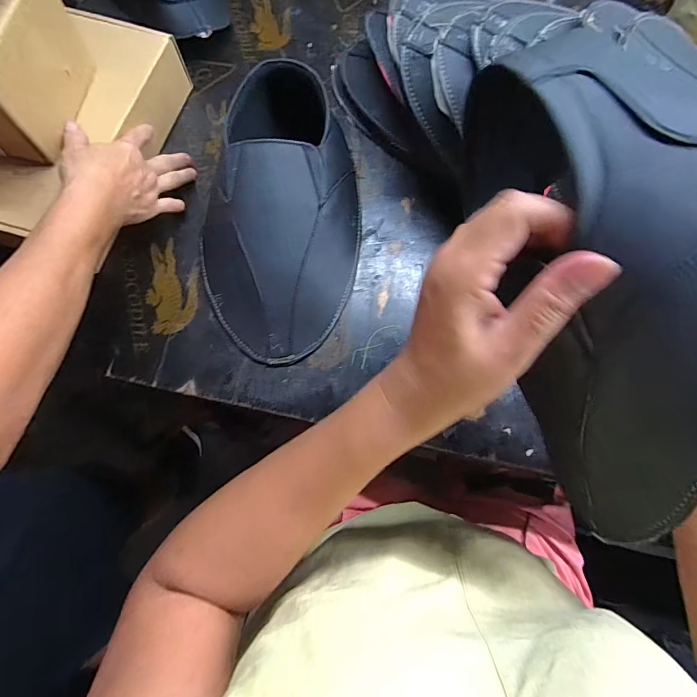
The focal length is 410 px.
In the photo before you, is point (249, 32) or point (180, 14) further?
point (249, 32)

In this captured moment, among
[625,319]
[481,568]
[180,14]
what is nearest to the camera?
[625,319]

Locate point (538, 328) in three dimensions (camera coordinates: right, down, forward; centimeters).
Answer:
(8.8, -1.0, 18.9)

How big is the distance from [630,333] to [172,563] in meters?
0.291

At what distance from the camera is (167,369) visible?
1.372ft

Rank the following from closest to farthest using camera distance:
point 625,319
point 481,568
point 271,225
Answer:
point 625,319
point 481,568
point 271,225

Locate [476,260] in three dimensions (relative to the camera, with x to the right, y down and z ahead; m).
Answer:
(0.059, -0.041, 0.183)

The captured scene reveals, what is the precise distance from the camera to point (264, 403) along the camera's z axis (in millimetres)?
414

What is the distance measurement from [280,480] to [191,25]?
53.5 cm

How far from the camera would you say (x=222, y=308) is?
0.423m

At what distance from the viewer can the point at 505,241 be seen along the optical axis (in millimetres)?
181

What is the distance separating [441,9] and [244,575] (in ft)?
1.555

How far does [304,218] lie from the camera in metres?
0.400

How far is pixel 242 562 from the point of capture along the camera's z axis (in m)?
0.259

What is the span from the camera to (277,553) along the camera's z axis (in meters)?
0.259

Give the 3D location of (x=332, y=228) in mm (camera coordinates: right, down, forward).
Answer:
(-18, -128, 416)

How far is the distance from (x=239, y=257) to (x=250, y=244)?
1.7 cm

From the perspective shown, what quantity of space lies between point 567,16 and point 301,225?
0.913 ft

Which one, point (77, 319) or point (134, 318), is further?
point (134, 318)

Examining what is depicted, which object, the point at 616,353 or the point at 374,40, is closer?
the point at 616,353

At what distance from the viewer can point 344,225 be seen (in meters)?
0.428

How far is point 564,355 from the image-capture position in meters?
0.223

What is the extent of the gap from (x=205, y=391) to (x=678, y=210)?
0.390 m
